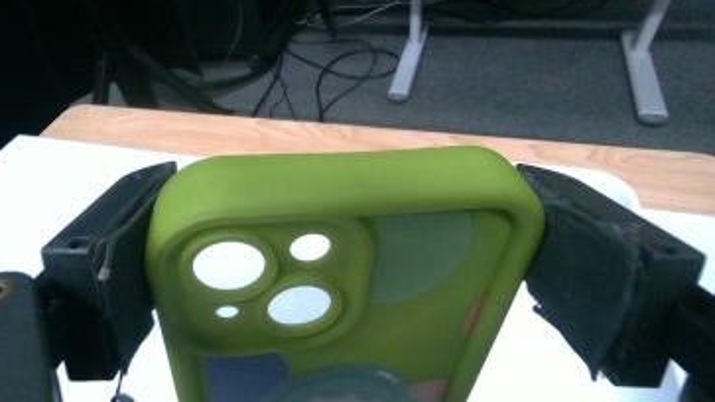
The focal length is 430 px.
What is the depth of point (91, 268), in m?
0.064
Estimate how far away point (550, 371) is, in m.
0.275
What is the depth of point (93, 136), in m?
0.568
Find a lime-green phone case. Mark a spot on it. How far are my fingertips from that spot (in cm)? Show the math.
Where the fingertips would meet: pixel (332, 189), depth ≈ 11.2 cm
Lime-green phone case: pixel (337, 263), depth ≈ 7.7 cm
Ahead = object depth − fingertip depth = 7.7 − 11.2 = -3.5 cm
Right of the fingertips ≈ -0.2 cm
Down from the fingertips ≈ 1.1 cm
Straight-line distance = √(ahead² + right² + down²) = √((-3.5)² + (-0.2)² + 1.1²) = 3.7 cm
